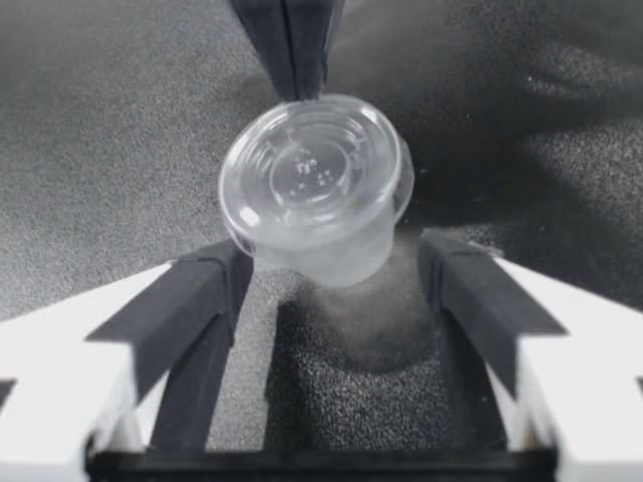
[request] The point near (313, 185) from the spot at pixel (180, 424), distance?
[reply] 2.4 inches
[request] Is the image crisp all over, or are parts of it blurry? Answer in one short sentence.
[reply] The image is somewhat soft, and the parts nearest the camera look blurry.
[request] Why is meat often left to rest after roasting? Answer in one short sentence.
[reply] Resting helps the meat keep more of its juices when it is cut.
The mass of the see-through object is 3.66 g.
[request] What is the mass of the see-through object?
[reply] 3.66 g
[request] Which one is closer up, the spot at pixel (68, 207) or the point near (313, 185)?
[reply] The point near (313, 185) is closer to the camera.
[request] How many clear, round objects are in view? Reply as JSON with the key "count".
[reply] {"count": 1}
[request] How far away does the spot at pixel (180, 424) sit from the point where this was shot?
[reply] The camera is 3.8 inches from the spot at pixel (180, 424).
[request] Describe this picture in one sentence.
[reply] A clear, round plastic or glass object with a wide rim sits near a dark pointed tool tip on a dark textured surface, with black-and-white gripper jaws in the foreground.
[request] Estimate how far from the lens the spot at pixel (281, 313) is.
[reply] I'd estimate 6.7 inches.
